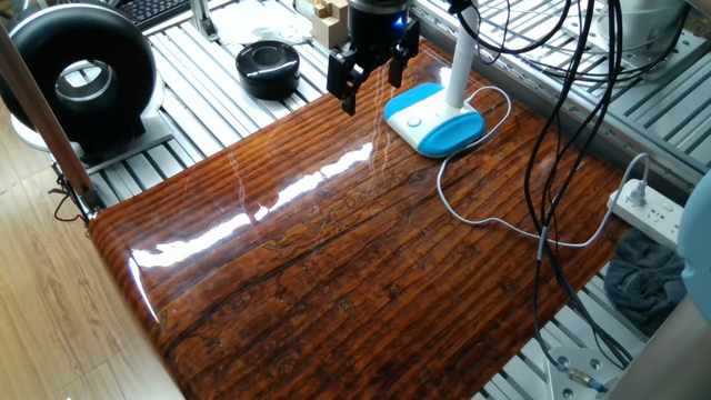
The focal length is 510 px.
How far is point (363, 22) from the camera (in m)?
0.612
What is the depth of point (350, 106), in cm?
70.8
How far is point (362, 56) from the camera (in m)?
0.653
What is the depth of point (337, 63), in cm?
64.1
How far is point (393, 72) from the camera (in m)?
0.746
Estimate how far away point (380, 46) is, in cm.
66.4
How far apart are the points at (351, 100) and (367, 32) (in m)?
0.104
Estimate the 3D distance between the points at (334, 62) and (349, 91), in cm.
4.9
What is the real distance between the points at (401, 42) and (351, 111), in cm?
12.3
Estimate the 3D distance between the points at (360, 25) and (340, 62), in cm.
5.0
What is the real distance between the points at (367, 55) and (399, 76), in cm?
9.7
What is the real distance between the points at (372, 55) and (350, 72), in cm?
3.9
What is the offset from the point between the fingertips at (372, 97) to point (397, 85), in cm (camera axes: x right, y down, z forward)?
3.6, -2.0, 1.2
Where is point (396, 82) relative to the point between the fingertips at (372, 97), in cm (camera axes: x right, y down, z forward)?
3.5, -2.3, 1.1
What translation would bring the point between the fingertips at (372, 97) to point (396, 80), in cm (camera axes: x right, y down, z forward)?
3.4, -2.6, 0.8
